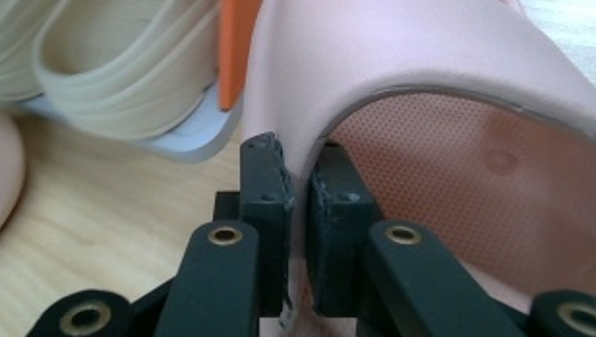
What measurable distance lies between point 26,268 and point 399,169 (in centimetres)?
20.0

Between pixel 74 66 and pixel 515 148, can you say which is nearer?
pixel 515 148

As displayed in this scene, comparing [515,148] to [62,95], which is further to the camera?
[62,95]

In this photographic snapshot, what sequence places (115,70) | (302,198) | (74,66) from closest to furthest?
(302,198) < (115,70) < (74,66)

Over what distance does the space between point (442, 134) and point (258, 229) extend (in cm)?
11.0

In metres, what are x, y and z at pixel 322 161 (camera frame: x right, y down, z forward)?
(0.005, -0.002, 0.091)

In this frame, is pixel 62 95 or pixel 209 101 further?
pixel 209 101

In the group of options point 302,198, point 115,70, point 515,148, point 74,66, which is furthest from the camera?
point 74,66

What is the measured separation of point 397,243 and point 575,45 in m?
0.21

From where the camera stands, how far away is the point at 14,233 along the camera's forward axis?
22.7 centimetres

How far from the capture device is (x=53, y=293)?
0.679 feet

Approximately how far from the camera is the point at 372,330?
7.5cm

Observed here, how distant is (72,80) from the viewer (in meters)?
0.19

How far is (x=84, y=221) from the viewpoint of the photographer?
0.22m

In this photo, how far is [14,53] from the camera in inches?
9.21

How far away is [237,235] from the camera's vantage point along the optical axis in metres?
0.07

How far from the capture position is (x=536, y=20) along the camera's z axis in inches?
9.40

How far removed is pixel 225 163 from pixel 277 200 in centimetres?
15.6

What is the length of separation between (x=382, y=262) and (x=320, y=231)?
0.57 inches

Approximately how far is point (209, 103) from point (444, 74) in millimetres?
170

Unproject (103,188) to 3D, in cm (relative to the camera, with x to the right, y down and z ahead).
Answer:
(-11.2, 1.2, 23.2)

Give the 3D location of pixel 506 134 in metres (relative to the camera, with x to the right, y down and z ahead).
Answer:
(0.070, -0.012, 0.150)

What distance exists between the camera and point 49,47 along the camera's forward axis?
0.682ft
